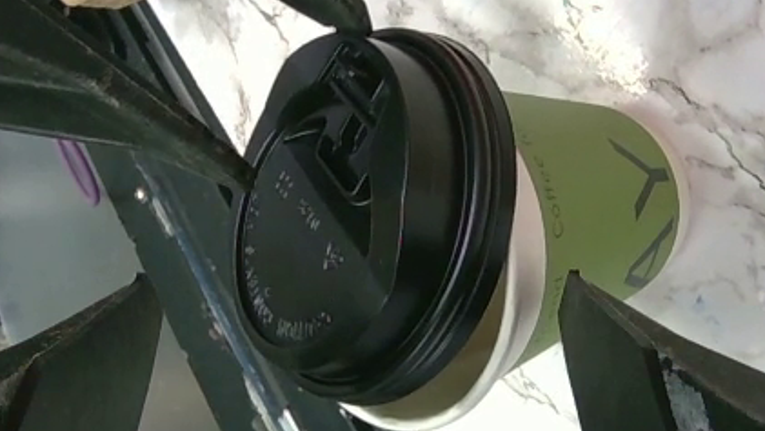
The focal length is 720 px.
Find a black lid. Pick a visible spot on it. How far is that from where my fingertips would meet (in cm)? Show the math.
Where the fingertips would meet: at (357, 302), depth ≈ 14.9 cm
Black lid: at (375, 213), depth ≈ 14.4 cm
Ahead = object depth - fingertip depth = 14.4 - 14.9 = -0.5 cm
Right of the fingertips ≈ 0.4 cm
Down from the fingertips ≈ -1.8 cm
Distance = sqrt(ahead^2 + right^2 + down^2) = sqrt((-0.5)^2 + 0.4^2 + (-1.8)^2) = 1.9 cm
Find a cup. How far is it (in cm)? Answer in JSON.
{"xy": [420, 213], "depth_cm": 13.5}
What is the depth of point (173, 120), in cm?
14.3
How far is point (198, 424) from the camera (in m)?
0.494
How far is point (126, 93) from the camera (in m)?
0.139
